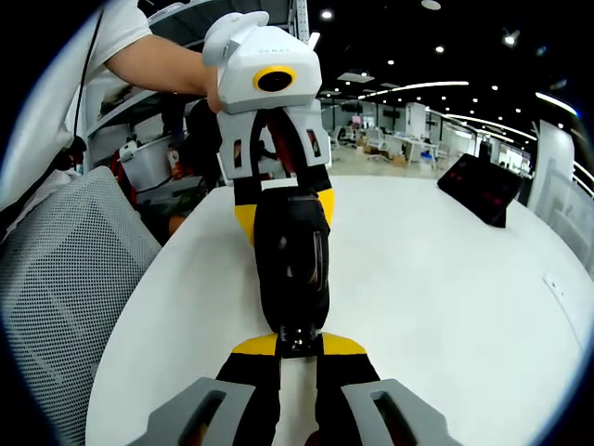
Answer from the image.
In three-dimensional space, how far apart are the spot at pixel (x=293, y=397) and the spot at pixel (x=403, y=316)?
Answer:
0.104m
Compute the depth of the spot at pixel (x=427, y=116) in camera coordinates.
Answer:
3.820m
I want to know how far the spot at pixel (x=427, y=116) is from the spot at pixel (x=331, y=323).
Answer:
6.083m
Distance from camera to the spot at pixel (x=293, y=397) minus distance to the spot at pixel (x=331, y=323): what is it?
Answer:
-0.048m
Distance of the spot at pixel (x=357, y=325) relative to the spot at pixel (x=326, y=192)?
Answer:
0.114m
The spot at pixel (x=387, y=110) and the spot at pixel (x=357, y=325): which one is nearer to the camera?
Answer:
the spot at pixel (x=357, y=325)
